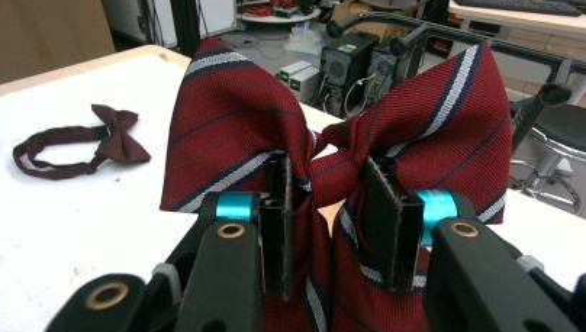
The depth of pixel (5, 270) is 26.5cm.
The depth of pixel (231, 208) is 7.7cm.
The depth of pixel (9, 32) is 144.7cm.
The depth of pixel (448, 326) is 6.1cm.
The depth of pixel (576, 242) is 34.2cm.
